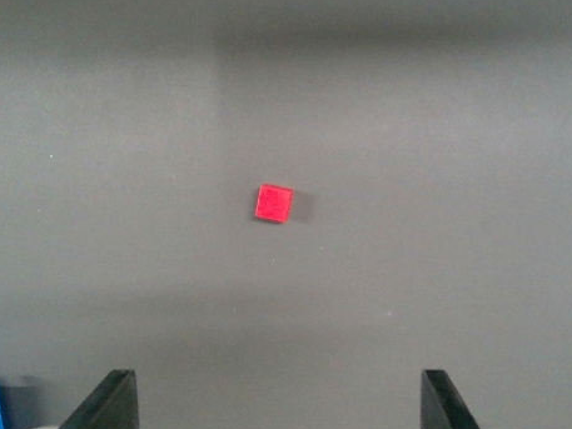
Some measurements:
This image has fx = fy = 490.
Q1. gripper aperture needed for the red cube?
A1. 3.5 cm

